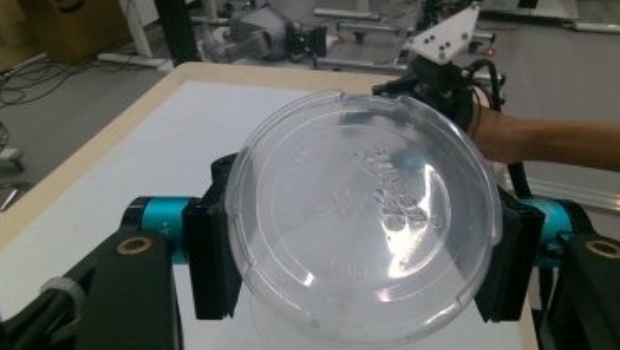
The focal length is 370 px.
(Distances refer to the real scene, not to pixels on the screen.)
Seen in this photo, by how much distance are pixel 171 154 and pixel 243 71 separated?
28.1cm

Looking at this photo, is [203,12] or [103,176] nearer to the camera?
[103,176]

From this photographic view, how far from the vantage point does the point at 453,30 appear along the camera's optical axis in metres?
0.351

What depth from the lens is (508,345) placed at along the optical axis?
290 millimetres

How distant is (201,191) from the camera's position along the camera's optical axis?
43.6cm

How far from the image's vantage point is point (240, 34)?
6.650ft

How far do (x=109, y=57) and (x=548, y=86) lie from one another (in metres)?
2.511

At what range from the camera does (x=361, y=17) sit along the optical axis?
2.640 metres

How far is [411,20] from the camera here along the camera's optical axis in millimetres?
2556

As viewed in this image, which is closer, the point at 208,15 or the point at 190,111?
the point at 190,111

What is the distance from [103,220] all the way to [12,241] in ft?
0.296

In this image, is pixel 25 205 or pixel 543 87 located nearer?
pixel 25 205

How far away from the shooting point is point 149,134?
52.9 centimetres

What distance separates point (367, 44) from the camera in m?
2.298

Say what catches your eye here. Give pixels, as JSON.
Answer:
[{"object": "clear plastic cup", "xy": [364, 226]}]

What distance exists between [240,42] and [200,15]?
2.974 ft

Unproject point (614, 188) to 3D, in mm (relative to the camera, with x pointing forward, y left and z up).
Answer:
(1394, -1186, -53)

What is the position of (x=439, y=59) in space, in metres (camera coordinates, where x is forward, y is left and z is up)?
(0.335, -0.120, 0.107)
